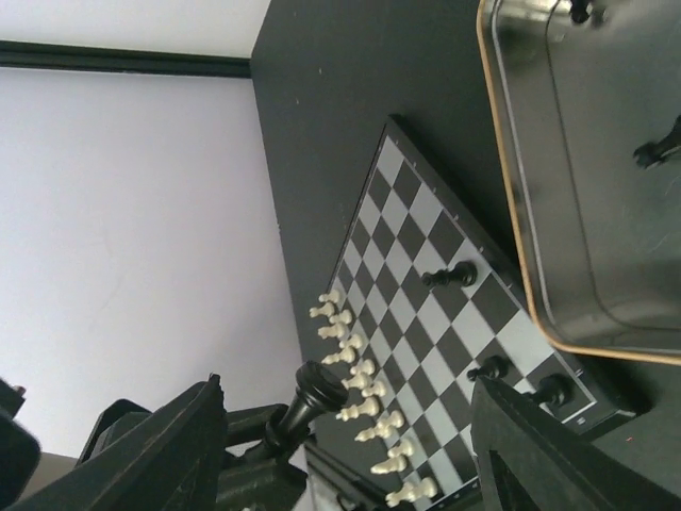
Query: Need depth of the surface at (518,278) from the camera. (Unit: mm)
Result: 260 millimetres.
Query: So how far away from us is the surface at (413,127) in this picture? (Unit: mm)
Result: 358 millimetres.
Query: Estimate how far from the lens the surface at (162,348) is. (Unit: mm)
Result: 702 millimetres.
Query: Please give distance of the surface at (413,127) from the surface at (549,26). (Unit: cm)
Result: 14 centimetres.
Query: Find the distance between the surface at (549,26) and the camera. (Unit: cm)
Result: 23 centimetres.
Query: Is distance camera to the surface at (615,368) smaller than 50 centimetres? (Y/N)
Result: Y.
